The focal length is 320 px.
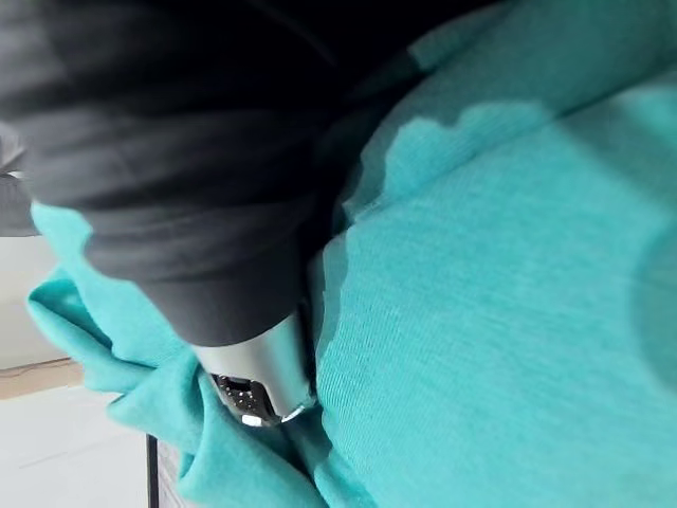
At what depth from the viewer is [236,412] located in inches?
3.41

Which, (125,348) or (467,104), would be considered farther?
(125,348)

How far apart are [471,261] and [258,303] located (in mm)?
50

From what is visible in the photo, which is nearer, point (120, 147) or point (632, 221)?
point (120, 147)

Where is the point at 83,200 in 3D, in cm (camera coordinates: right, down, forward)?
(-5.0, -1.3, 6.5)

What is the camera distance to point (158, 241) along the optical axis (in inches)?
2.74

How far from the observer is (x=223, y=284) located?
0.242 feet

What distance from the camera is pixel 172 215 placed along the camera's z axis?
0.220 feet

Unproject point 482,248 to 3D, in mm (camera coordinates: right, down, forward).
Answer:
(31, -4, 64)

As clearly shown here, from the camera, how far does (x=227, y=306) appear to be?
76 mm

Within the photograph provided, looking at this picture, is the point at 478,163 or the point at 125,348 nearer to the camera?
the point at 478,163

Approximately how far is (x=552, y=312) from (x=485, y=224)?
0.086 ft

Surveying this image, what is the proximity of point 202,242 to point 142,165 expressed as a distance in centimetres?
1.8

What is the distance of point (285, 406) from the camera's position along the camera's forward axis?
8.4 cm

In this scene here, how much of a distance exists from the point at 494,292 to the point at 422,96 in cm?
4.4

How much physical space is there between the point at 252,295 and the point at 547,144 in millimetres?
66

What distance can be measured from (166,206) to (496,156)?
6.6cm

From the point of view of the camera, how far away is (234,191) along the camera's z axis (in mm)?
67

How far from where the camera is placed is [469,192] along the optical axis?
2.51 inches

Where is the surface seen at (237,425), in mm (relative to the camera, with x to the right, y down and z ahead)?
(-26, 46, 92)

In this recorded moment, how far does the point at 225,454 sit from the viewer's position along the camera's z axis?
9.3cm
